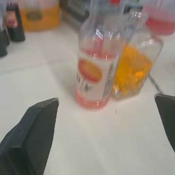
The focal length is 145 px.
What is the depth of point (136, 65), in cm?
21.9
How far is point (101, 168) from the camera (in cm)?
17.4
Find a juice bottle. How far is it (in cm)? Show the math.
Position in the image: (95, 69)
Endpoints: (78, 52), (120, 55)
Size in pixels = sqrt((120 - 78)^2 + (55 - 52)^2) = 42 px
True size ≈ 5.5 cm
Depth = focal length * true size / size in pixels = 145 * 5.5 / 42 = 19.0 cm
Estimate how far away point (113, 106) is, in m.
0.25
